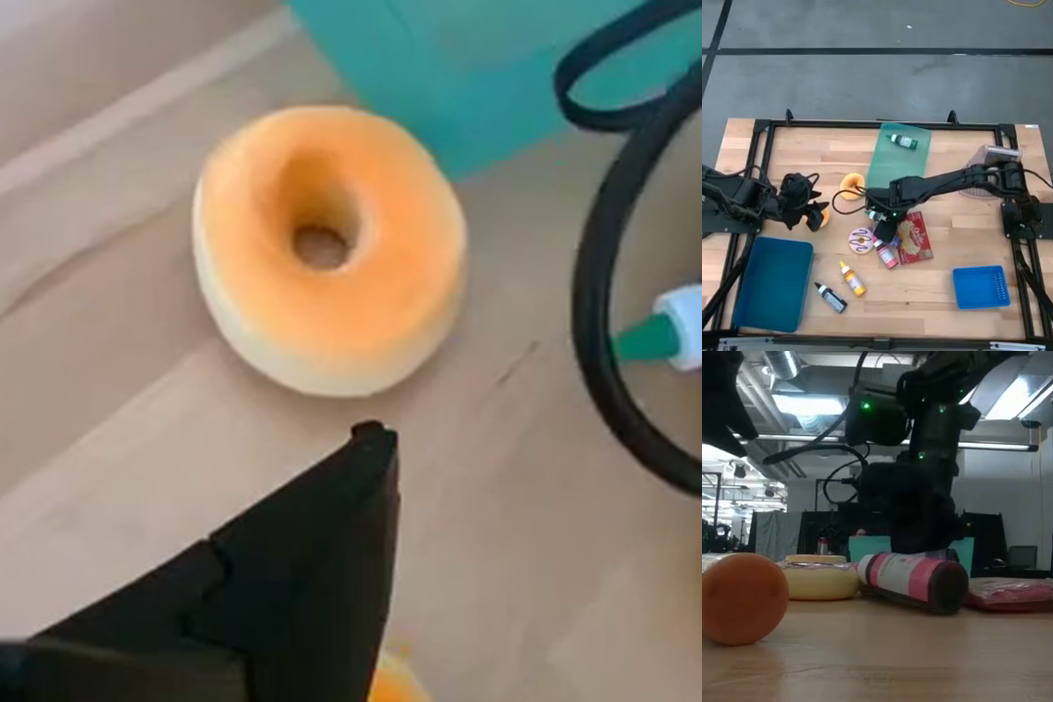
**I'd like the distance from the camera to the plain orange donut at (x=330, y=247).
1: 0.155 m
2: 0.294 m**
2

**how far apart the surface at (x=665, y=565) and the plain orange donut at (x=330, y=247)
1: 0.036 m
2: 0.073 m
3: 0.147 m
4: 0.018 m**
3

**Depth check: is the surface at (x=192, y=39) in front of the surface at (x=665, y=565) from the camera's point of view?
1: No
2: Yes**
1

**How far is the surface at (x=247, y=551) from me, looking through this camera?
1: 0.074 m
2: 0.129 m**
1

